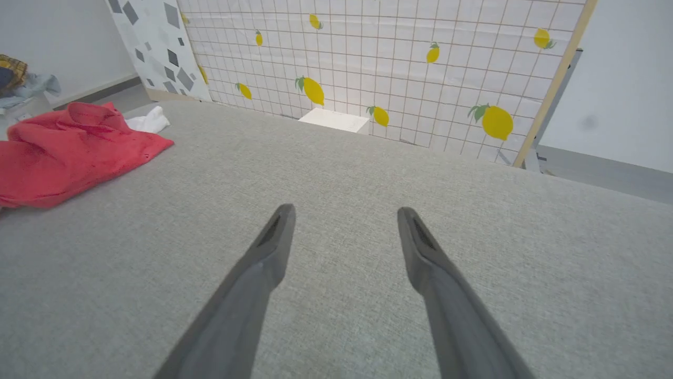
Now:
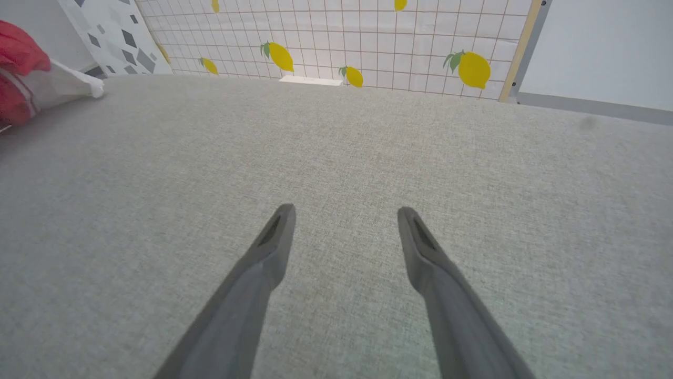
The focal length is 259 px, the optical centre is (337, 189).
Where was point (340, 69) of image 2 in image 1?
[368, 108]
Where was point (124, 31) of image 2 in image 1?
[169, 51]
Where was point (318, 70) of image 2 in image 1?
[347, 107]
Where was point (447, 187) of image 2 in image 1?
[486, 259]
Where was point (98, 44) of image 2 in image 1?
[142, 59]
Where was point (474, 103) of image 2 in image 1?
[506, 173]
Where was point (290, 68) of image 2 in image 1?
[320, 102]
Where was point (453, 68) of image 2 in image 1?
[477, 119]
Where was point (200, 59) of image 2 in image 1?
[236, 84]
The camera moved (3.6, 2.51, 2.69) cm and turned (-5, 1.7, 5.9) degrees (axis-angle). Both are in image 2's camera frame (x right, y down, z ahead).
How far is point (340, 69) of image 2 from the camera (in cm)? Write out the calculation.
Match in image 1: (368, 108)
Lens distortion: small
With the camera's turn undone = (368, 108) rotated by (5, -1.7, -5.9) degrees = (351, 80)
Shift in x = 351 - 340 = 11 px
Pixels from centre = 351 - 337 = 14 px
Depth = (focal length · move right - pixels from centre · move ahead) / shift = (259 · 3.6 - 14 · 2.69) / 11 = (932.4 - 37.66) / 11 = 894.74 / 11 = 81.3 cm
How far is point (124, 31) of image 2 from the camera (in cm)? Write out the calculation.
Match in image 1: (169, 51)
Lens distortion: too large to triangulate
Depth by eye ≈ 100.9 cm
